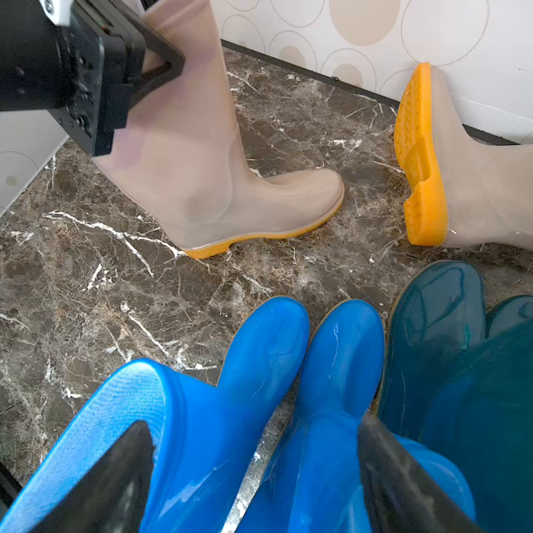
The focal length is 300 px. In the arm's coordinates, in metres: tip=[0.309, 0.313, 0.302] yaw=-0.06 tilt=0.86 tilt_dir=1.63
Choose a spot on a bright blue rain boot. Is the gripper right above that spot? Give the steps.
Bright blue rain boot: pixel (170, 402)
Going straight down, the gripper lands at: (287, 407)
Error right in the image ≈ -0.036 m
Error up in the image ≈ 0.009 m
Image right, in the arm's axes = (cos(yaw), sin(yaw)) = (cos(-0.06), sin(-0.06)) = (0.998, -0.060)
Image up, in the arm's axes = (-sin(yaw), cos(yaw)) = (0.060, 0.998)
Move = error right × image right + error up × image up = -0.036 × (0.998, -0.060) + 0.009 × (0.060, 0.998) = (-0.035, 0.011) m
Goal = tip + move = (0.309, 0.313) + (-0.035, 0.011) = (0.274, 0.324) m
Length of the move = √((-0.035)² + 0.011²) = 0.037 m
Lined up (within 0.02 m)? 0.037 ≥ 0.02, so no
